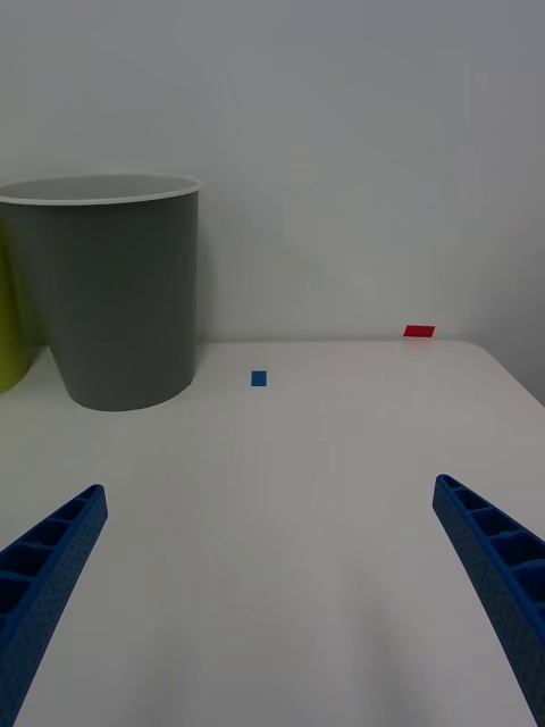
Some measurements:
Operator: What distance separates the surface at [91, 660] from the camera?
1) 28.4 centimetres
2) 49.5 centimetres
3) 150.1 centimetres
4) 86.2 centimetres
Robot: 1)
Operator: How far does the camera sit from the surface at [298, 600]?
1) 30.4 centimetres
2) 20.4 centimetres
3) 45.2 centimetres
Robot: 1)
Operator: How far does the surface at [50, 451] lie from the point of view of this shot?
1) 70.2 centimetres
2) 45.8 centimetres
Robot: 2)
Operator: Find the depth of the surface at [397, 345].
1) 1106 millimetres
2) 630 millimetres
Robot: 2)
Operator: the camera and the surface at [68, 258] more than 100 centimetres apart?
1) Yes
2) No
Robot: 2)
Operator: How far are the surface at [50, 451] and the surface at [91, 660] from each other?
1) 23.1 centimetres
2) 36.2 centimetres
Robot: 1)
